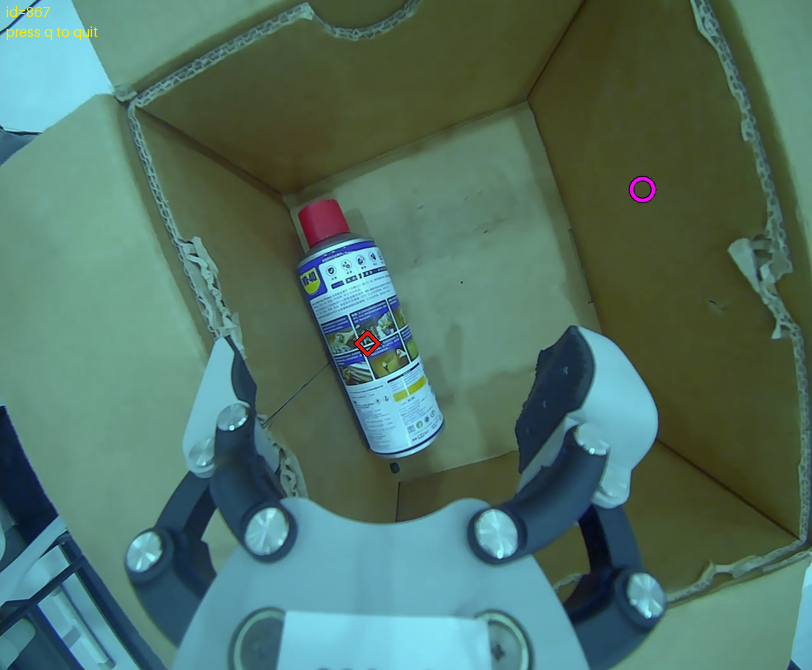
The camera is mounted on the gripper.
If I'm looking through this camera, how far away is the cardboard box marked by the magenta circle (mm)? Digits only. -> 157
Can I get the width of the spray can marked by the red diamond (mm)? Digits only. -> 60
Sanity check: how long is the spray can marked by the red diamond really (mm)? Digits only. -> 192
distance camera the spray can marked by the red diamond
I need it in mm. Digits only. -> 206
